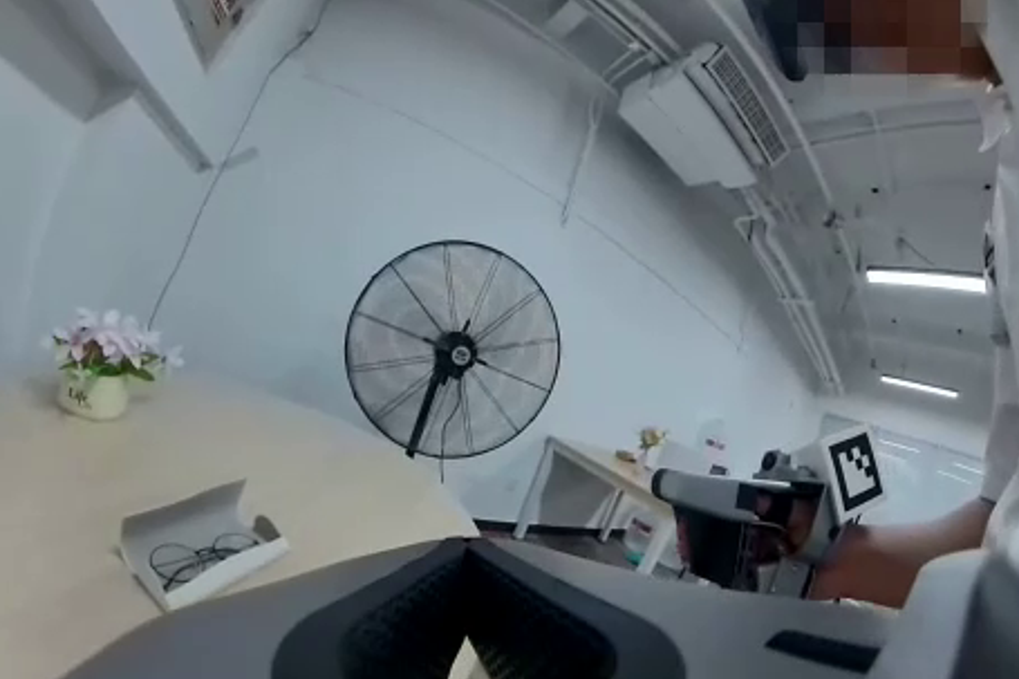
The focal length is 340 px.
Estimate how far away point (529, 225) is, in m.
1.90
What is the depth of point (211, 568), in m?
0.27
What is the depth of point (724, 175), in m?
1.84
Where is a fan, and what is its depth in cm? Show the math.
Pixel: (453, 337)
Opposite edges: (377, 274), (527, 425)
Size in the image = √((527 − 377)² + (425 − 274)²) = 213 px
Physical size ≈ 77.4 cm
Distance from the camera = focal length × physical size ÷ size in the image = 340 × 77.4 ÷ 213 = 123.5 cm
